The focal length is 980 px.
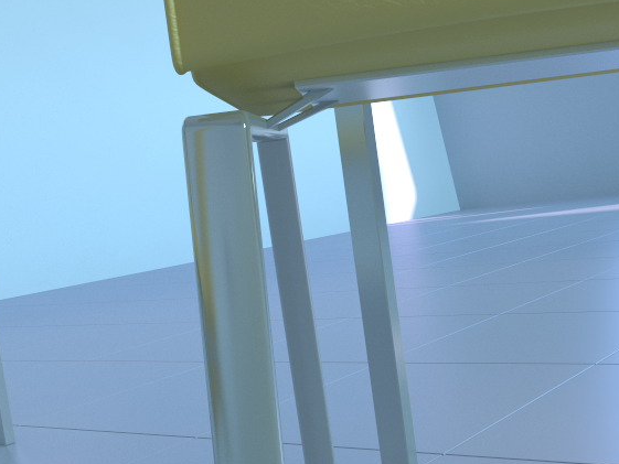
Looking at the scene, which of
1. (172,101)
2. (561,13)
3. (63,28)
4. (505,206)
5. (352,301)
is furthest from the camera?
(505,206)

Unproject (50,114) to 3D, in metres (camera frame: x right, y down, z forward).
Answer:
(-1.01, -0.46, 4.00)

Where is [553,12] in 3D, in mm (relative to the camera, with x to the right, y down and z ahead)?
(91, -83, 364)

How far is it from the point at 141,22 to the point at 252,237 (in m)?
4.20

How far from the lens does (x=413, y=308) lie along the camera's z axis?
6.64ft

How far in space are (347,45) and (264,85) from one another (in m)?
0.08

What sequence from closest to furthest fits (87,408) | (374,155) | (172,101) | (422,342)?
(374,155) < (87,408) < (422,342) < (172,101)

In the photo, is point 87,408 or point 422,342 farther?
point 422,342

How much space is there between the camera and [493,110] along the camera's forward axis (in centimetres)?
583

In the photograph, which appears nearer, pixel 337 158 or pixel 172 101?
pixel 172 101

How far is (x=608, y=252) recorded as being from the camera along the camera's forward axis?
254 cm

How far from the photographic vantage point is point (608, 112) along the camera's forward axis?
537 centimetres

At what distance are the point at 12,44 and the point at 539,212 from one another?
97.7 inches

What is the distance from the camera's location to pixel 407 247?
3.65 meters

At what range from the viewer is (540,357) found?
1.35 m

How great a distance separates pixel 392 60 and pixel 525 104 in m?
5.47

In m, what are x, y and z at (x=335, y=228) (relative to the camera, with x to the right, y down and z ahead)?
(0.14, -0.02, 5.19)

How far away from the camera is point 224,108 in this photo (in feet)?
15.3

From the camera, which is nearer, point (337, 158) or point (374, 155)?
point (374, 155)

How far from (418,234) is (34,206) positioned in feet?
5.22

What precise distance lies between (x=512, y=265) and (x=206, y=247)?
229cm

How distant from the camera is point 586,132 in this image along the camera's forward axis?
547 cm

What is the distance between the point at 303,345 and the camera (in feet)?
2.47
